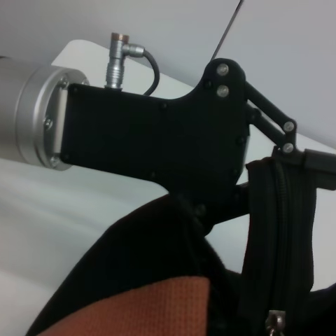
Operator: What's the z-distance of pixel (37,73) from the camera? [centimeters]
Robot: 19.6 cm.
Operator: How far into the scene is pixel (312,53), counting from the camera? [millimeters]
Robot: 573 mm.
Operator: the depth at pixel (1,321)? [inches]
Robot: 11.6 in.
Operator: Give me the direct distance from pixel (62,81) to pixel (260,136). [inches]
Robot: 16.6 in.
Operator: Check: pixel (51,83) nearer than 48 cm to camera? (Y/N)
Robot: Y.
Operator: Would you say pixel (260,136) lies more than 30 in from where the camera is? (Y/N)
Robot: N.
